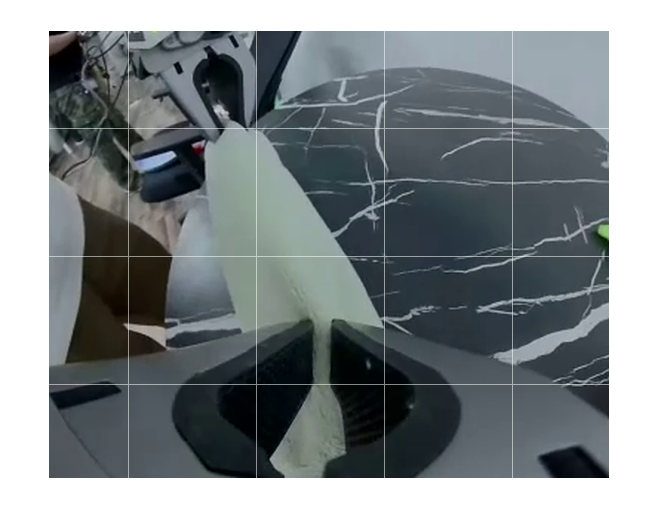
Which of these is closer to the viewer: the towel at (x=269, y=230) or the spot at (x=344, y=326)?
spot at (x=344, y=326)
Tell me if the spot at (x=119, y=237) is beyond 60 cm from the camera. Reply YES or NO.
NO.
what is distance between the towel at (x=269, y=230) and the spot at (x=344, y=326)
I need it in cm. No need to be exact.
8
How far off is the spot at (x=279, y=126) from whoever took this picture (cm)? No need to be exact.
31
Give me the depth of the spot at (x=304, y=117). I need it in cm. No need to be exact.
31
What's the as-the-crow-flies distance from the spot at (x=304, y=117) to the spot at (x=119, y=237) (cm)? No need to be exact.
35
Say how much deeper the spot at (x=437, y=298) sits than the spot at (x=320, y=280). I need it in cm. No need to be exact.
5
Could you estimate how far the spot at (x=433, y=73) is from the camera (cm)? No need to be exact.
37
